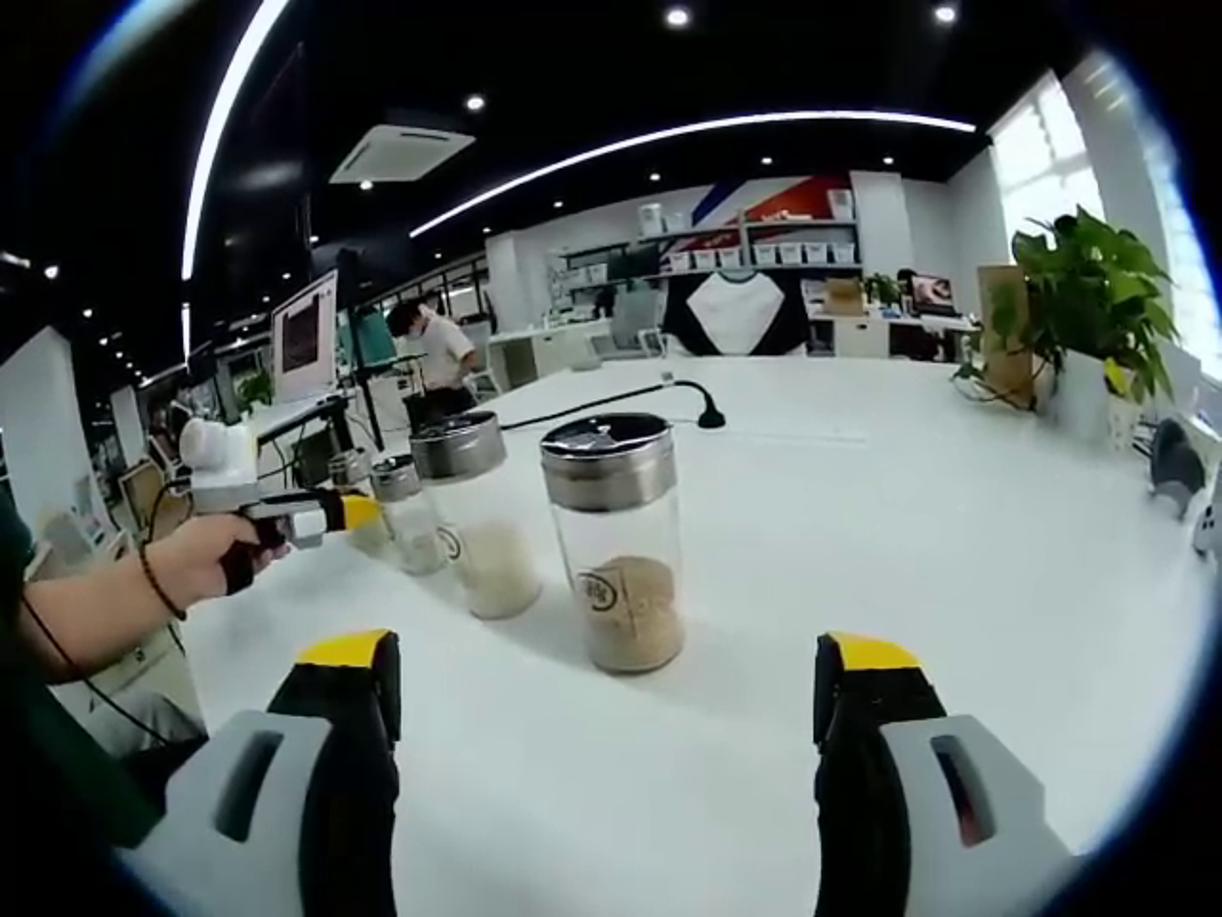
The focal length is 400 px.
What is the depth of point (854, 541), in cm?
24.5
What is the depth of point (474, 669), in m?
0.195
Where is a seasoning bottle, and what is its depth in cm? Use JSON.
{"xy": [608, 463], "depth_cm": 14.5}
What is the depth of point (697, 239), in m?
4.542
